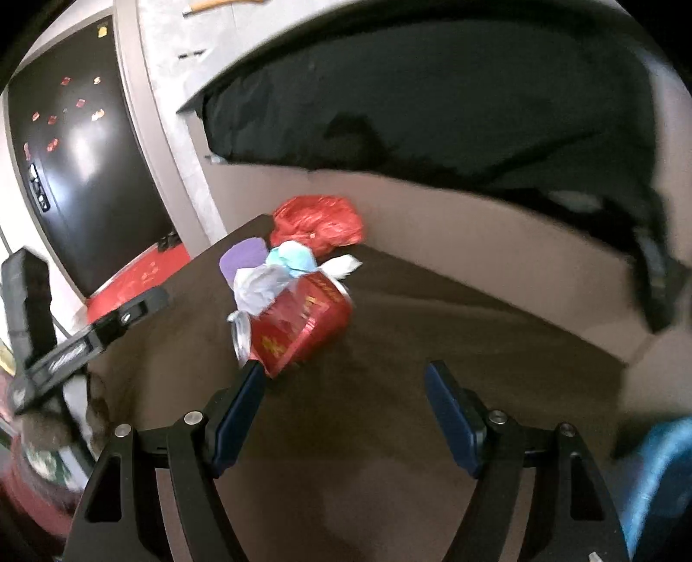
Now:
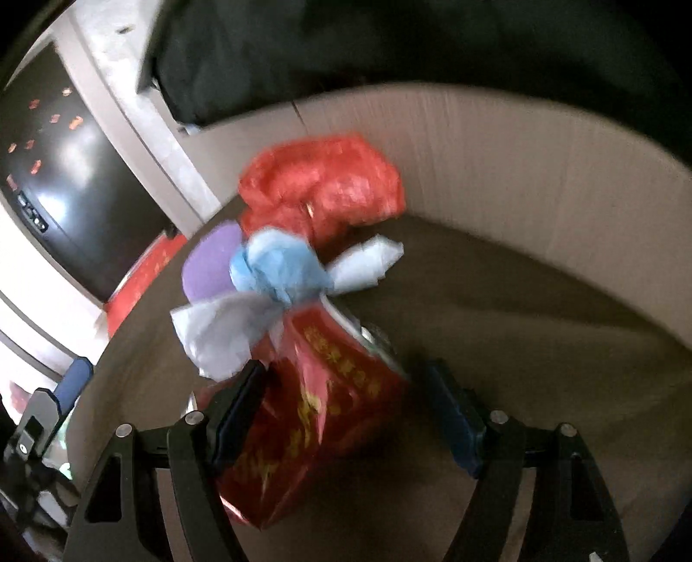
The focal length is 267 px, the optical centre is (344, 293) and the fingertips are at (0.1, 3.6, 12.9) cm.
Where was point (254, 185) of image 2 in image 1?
[282, 216]
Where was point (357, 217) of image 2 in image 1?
[336, 242]
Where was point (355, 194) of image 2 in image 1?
[338, 229]
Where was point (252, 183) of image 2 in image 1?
[281, 214]
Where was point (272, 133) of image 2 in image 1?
[289, 184]
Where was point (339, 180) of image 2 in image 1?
[330, 221]
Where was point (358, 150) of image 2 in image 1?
[343, 206]
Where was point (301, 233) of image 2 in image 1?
[307, 246]
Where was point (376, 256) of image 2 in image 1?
[345, 262]
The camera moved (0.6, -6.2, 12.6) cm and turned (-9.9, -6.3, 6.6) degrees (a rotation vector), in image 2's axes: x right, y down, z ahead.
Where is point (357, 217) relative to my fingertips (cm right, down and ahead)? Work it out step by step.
In image 1: (336, 242)
Lens distortion: small
Corrected for the turn = (336, 242) rotated by (9.9, 6.3, -6.6) degrees = (357, 192)
Shift in y = 192 − 217 = -25 px
Pixels from centre = 192 − 293 = -101 px
Depth = (focal length × move down − pixels from centre × move ahead) / shift = (267 × (-6.2) − (-101) × 12.6) / (-25) = (-1655.4 − (-1272.6)) / (-25) = -382.8 / (-25) = 15.3 cm
Right of the camera ≈ 0.7 cm
Down from the camera ≈ -4.5 cm
From the fingertips = (right, down, depth) − fingertips = (0.7, -4.5, 15.3) − (0.1, 3.6, 12.9) = (0.6, -8.1, 2.4) cm
Would the fingertips close on that exact spot? no
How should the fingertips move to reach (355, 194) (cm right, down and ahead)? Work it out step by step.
In image 1: (338, 229)
Lens distortion: too large to triangulate
Estimated depth ≈ 14.3 cm
Right of the camera ≈ 0.6 cm
Down from the camera ≈ -5.6 cm
From the fingertips = (right, down, depth) − fingertips = (0.6, -5.6, 14.3) − (0.1, 3.6, 12.9) = (0.5, -9.2, 1.4) cm
Would the fingertips close on that exact spot? no
